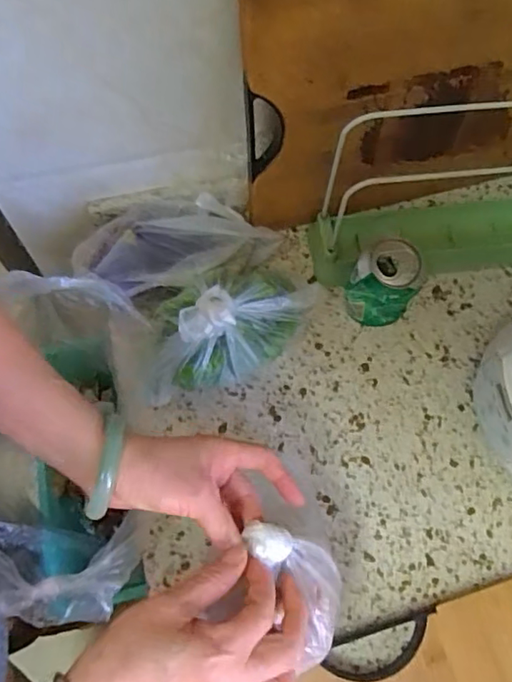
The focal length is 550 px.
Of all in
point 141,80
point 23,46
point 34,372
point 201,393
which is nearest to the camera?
point 34,372

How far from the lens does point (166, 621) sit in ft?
1.094

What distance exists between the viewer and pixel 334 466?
0.566 meters

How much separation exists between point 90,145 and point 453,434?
1.586ft

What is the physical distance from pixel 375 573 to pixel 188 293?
32.4cm

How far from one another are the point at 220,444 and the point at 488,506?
31.0 cm

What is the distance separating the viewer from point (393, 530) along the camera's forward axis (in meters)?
0.542

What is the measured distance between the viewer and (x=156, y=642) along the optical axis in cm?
32.2

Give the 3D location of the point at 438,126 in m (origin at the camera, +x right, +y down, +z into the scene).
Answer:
(0.190, -0.223, 0.562)

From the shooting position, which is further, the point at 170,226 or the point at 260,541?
the point at 170,226

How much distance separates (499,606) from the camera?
49.2cm

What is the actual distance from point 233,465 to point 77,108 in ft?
1.206

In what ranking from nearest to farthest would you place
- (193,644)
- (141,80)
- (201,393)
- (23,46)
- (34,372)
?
(193,644) < (34,372) < (23,46) < (141,80) < (201,393)

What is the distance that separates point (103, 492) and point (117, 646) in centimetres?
8.7

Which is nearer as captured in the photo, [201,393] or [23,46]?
[23,46]

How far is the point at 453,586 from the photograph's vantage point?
1.711 feet

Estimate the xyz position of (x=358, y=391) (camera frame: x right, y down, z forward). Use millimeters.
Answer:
(109, 53, 598)

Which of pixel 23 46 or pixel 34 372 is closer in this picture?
pixel 34 372

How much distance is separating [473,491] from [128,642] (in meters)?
0.372

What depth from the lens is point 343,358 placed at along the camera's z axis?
2.006 feet

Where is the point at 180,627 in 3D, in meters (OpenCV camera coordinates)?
(-0.044, 0.166, 0.333)

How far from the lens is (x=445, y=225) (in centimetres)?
66.3

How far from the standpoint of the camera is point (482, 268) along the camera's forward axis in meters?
0.653
